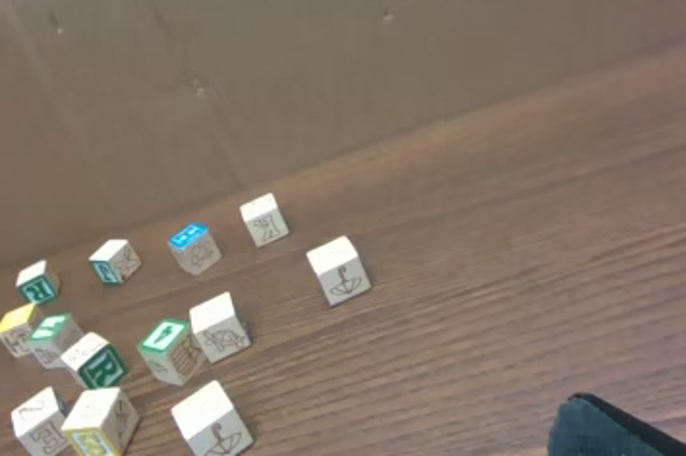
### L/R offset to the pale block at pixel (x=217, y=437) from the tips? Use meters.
0.020 m to the left

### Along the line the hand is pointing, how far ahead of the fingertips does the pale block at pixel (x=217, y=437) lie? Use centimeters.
17.8 cm

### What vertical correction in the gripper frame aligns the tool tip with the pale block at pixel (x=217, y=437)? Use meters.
0.184 m down

